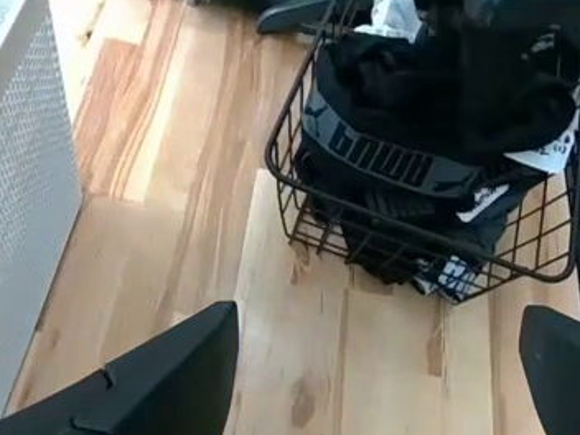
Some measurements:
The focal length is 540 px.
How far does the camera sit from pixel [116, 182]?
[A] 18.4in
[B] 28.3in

[A]

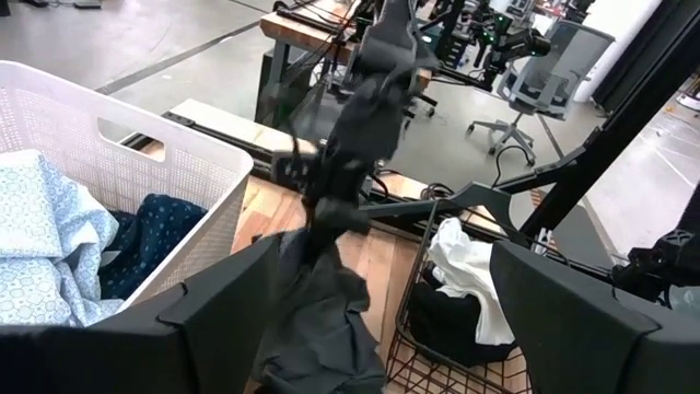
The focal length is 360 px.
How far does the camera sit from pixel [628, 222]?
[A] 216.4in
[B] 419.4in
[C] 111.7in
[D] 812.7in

[C]

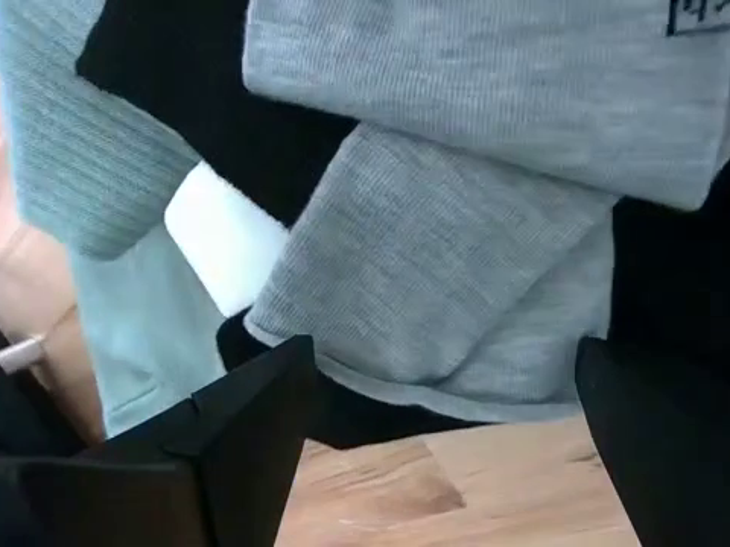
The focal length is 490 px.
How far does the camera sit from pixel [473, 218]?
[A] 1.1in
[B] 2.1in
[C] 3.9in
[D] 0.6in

[C]

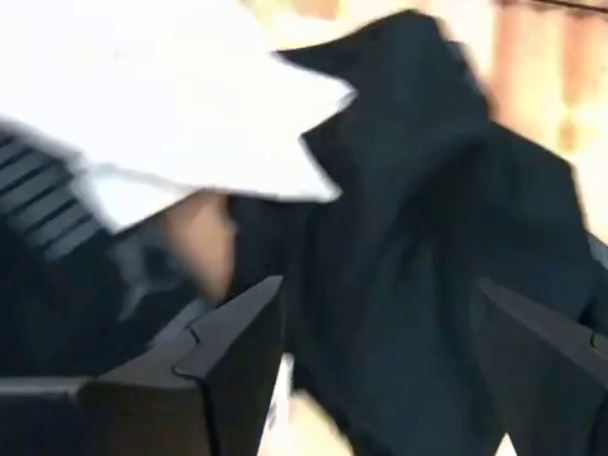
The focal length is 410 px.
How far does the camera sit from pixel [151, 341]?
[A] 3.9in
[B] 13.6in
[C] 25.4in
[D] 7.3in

[D]

